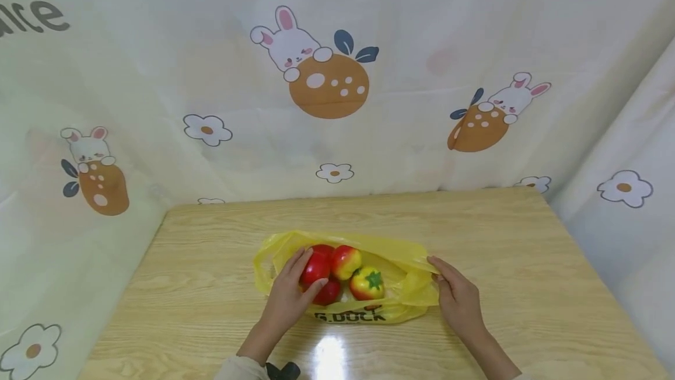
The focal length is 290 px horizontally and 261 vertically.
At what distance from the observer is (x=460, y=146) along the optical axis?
66.2 cm

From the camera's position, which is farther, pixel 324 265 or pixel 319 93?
pixel 324 265

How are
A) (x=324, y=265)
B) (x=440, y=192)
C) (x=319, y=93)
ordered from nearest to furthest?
(x=319, y=93) → (x=324, y=265) → (x=440, y=192)

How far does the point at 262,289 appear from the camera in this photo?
57.6cm

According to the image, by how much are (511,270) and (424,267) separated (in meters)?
0.199

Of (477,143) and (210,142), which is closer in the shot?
(210,142)

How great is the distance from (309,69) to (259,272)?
43.1cm

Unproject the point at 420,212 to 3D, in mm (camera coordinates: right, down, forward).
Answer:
(216, 66, 757)

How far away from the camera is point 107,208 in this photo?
58.9 centimetres

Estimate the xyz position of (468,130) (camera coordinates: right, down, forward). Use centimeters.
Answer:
(28.3, -14.3, 62.0)

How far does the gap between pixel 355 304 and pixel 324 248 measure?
12.9 centimetres

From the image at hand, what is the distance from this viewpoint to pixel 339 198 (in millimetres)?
826

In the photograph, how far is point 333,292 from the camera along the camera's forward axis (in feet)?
1.883

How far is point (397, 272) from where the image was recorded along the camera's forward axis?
0.631 meters

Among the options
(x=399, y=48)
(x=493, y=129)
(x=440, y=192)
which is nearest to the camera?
(x=399, y=48)

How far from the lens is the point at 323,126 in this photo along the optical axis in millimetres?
561

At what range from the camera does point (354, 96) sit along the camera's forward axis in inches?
19.52

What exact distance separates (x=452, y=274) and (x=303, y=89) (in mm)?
423

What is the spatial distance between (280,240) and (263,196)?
243 millimetres

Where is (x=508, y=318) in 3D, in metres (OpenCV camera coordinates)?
(0.304, 0.254, 0.524)

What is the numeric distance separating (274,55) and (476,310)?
0.531 m

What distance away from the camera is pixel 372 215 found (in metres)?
0.772
